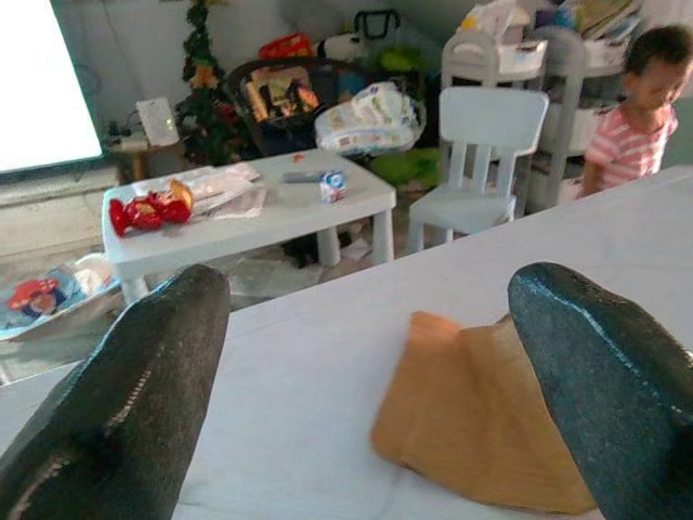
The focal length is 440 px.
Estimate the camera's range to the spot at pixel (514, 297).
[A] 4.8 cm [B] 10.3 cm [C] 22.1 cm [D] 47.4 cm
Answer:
B
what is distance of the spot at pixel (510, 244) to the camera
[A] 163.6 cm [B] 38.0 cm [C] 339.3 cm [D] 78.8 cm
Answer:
B
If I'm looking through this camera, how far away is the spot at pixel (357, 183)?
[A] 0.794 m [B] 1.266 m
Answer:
B
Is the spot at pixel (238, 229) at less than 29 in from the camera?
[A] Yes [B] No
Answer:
B
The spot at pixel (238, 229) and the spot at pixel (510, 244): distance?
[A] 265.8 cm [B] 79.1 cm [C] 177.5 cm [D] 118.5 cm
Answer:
B
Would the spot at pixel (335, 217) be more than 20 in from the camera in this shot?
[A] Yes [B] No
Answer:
A
